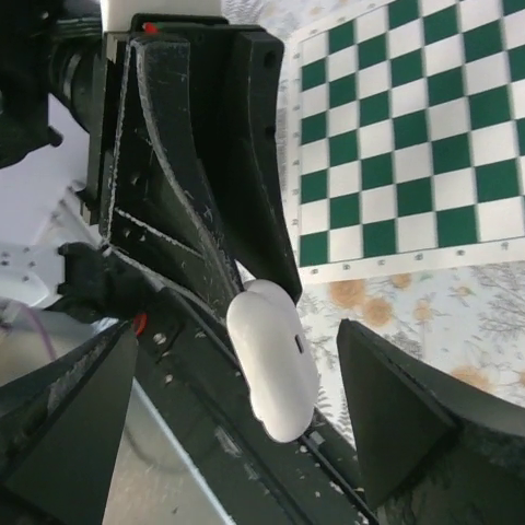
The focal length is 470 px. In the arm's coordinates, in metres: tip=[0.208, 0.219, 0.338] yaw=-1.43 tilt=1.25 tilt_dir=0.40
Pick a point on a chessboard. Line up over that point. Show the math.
Chessboard: pixel (474, 141)
Spot straight below the gripper: (473, 377)
Gap right in the picture ≈ 0.030 m
Gap up in the picture ≈ 0.216 m
Picture right, in the arm's axes = (cos(yaw), sin(yaw)) = (cos(-1.43), sin(-1.43)) = (0.140, -0.990)
Picture up, in the arm's axes = (-sin(yaw), cos(yaw)) = (0.990, 0.140)
Move = gap right × picture right + gap up × picture up = 0.030 × (0.140, -0.990) + 0.216 × (0.990, 0.140) = (0.218, 0.001) m
New position = tip + move = (0.208, 0.219) + (0.218, 0.001) = (0.426, 0.220) m
Length of the move = √(0.218² + 0.001²) = 0.218 m
Lined up before moving (within 0.02 m)? 0.218 ≥ 0.02, so no
